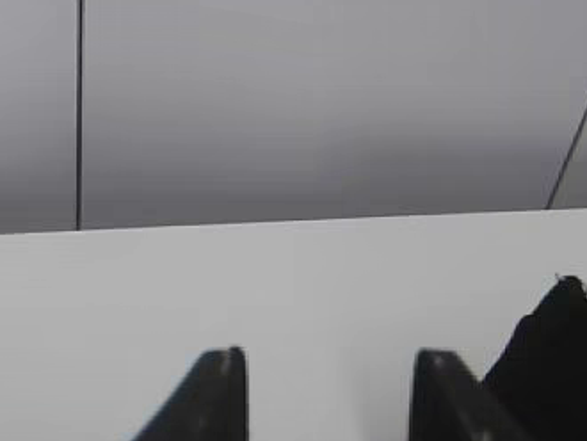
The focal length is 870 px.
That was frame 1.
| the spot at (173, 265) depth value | 0.52 m |
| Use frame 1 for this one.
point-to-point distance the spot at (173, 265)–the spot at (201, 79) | 0.17 m |
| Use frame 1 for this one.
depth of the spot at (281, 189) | 0.71 m |
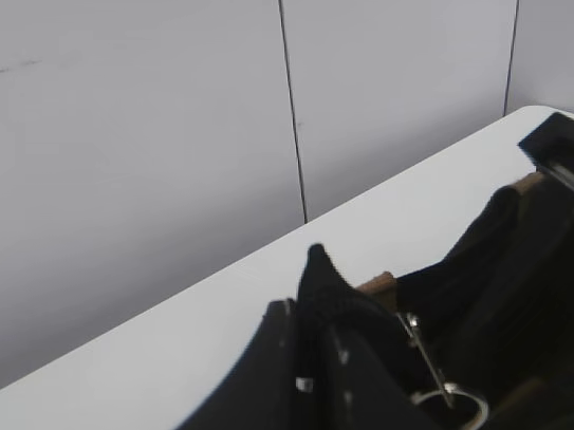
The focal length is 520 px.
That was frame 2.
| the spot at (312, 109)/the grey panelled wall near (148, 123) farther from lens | the spot at (312, 109) |
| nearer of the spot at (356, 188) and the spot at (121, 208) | the spot at (121, 208) |
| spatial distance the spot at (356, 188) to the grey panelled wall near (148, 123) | 0.35 m |
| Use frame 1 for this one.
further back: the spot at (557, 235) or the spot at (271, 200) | the spot at (271, 200) |
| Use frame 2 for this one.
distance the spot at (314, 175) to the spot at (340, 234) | 0.13 m |
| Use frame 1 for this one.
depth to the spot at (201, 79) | 0.63 m |
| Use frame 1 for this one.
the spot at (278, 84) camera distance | 0.65 m |
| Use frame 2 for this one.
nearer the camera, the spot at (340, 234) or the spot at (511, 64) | the spot at (340, 234) |
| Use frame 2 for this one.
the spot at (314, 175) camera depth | 0.71 m |
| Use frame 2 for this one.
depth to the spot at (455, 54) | 0.77 m |
